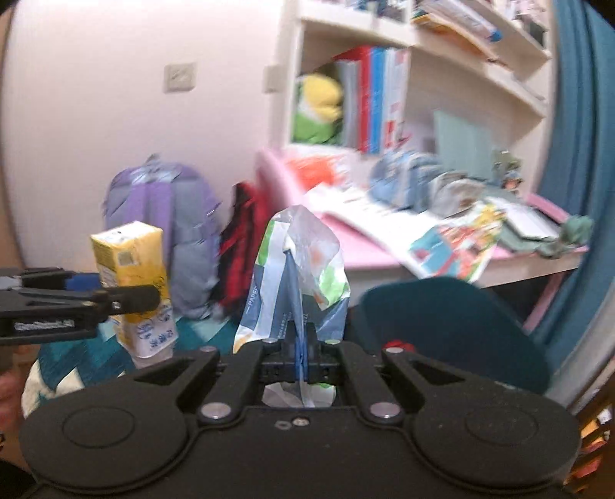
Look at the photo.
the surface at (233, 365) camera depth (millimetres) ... 80
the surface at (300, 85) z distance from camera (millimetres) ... 590
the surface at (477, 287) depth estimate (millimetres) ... 337
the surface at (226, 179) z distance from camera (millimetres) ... 803
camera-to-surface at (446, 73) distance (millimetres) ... 742
